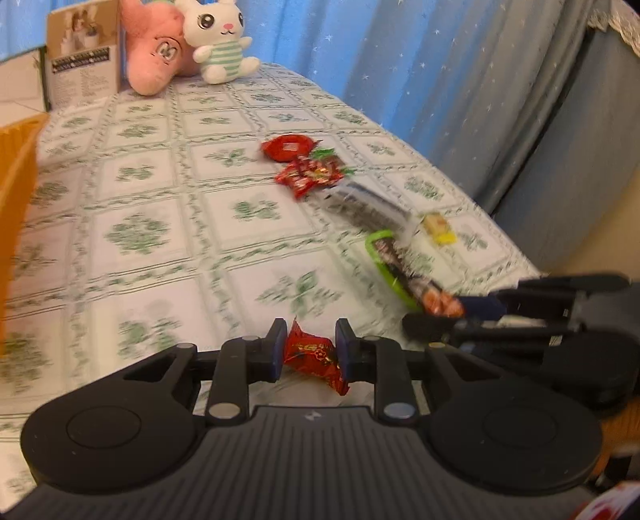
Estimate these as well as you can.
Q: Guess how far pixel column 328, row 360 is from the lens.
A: 136 millimeters
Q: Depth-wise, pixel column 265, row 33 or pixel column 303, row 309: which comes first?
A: Pixel column 303, row 309
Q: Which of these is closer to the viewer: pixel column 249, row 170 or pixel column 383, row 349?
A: Pixel column 383, row 349
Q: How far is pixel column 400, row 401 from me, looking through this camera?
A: 63 millimeters
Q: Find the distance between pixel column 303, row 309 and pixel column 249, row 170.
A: 161 millimeters
